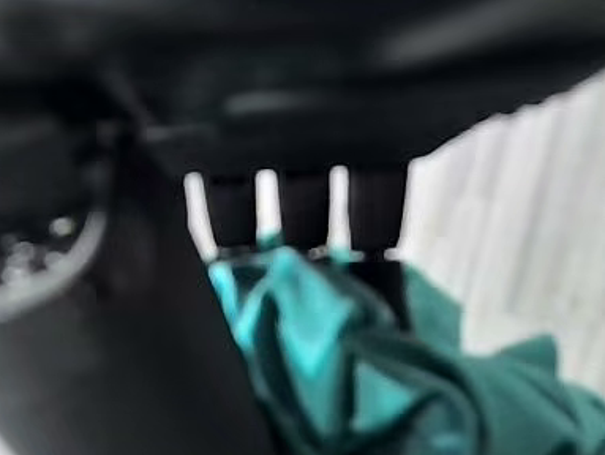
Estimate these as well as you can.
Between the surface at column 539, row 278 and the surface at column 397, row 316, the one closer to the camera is the surface at column 397, row 316.
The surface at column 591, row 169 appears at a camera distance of 86.9 cm.
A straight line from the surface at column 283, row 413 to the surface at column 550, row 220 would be 98.0 cm long.
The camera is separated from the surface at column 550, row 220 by 93.7 cm.
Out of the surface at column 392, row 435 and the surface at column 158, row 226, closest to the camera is the surface at column 158, row 226.
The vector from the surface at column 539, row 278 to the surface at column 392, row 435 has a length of 96.6 cm.
